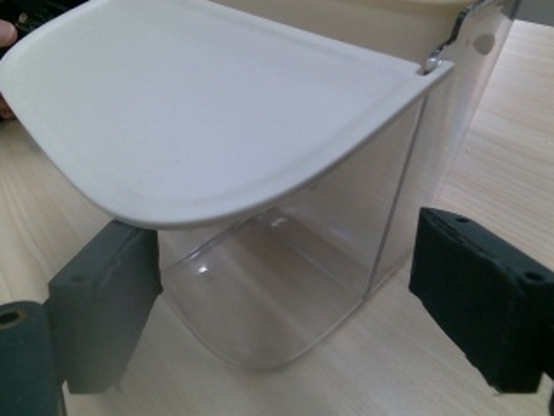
### Tell me how far into the scene the small metal hinge at [440, 52] sits, measured from the camera. Give it in cm. No need to be exact. Digits only.
10

### Tell me how far into the scene the point at [412, 377] sits, measured from the camera. Give it in cm. No need to be exact. Digits only.
17

### Tell me how far into the scene the point at [201, 155] sits, measured from the camera. Give it in cm. No need to be exact. Digits only.
8

### Tell me how far into the scene the point at [262, 193] sits, measured from the camera. Give it in cm. No need to be exact. Digits only.
9

### Tell me how far into the scene the point at [187, 368] sits, measured from the camera. Give it in cm. No need to be exact. Digits only.
17

